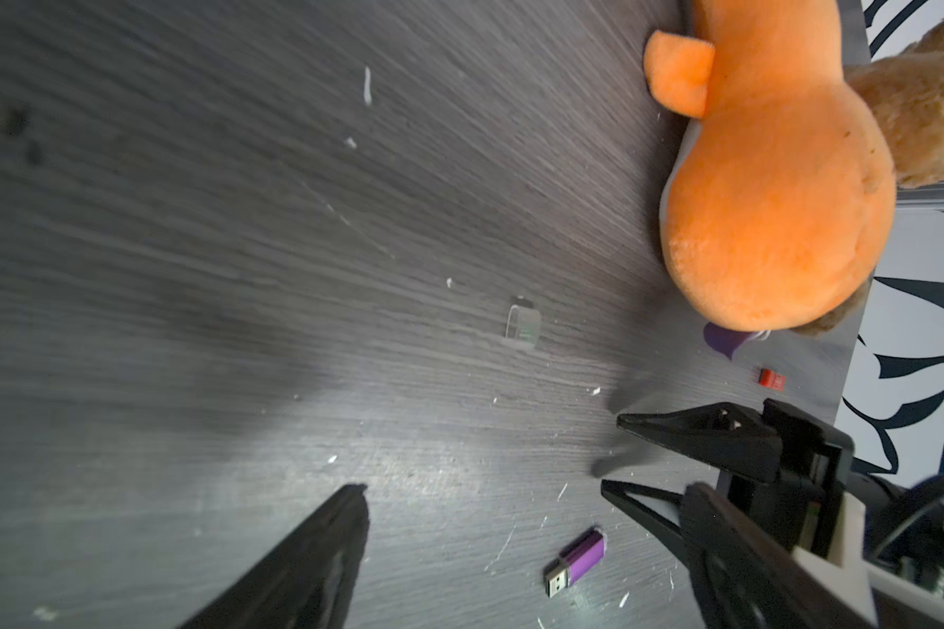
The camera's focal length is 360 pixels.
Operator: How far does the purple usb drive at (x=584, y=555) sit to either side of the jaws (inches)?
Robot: 1.6 inches right.
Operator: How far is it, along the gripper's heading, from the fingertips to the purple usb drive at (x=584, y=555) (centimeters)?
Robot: About 6.5 centimeters.
